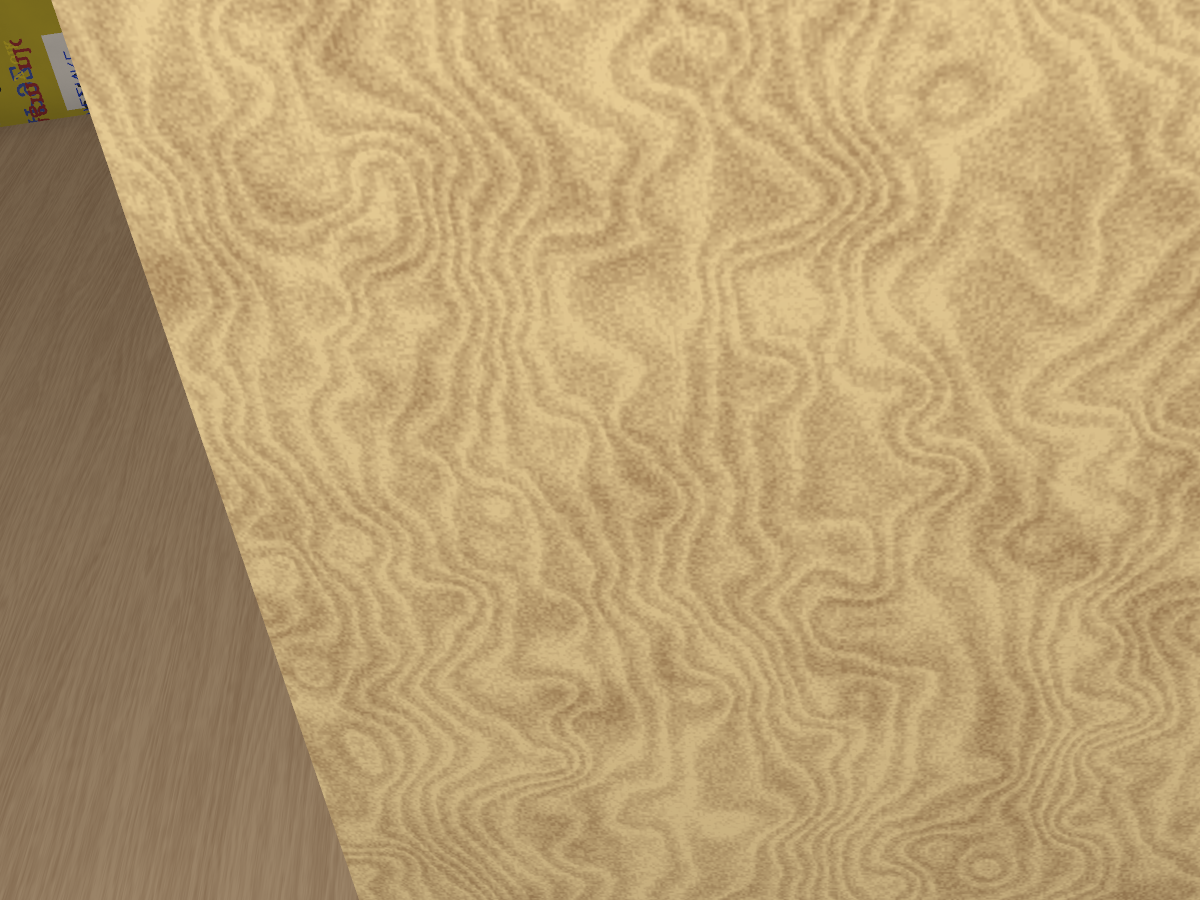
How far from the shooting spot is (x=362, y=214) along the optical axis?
5.68 inches

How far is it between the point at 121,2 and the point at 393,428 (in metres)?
0.052

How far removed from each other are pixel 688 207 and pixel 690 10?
0.020 meters

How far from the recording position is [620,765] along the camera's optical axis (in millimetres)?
188

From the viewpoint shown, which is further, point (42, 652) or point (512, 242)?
point (42, 652)

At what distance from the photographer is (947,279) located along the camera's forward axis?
0.466 feet

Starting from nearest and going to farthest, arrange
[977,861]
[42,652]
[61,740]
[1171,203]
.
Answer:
[1171,203]
[977,861]
[61,740]
[42,652]

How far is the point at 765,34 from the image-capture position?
0.129 m

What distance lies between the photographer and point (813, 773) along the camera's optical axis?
18.5 cm

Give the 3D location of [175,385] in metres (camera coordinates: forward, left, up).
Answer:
(0.876, 0.261, 0.040)

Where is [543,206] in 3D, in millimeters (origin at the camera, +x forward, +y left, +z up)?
(142, 6, 24)

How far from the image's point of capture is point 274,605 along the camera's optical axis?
0.178 metres

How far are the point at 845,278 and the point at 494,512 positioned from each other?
50 millimetres

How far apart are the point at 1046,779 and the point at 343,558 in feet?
0.305

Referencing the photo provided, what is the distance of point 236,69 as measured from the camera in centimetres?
13.7

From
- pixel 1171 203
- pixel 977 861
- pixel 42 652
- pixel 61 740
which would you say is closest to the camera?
pixel 1171 203

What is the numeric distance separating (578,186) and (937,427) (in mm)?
46

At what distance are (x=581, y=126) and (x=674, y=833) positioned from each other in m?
0.103

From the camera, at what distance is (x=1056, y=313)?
14.3cm

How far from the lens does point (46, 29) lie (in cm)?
125.0

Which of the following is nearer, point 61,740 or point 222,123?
point 222,123

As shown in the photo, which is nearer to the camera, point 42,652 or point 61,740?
point 61,740

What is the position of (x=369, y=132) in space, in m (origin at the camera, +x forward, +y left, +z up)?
(0.139, 0.022, 0.031)
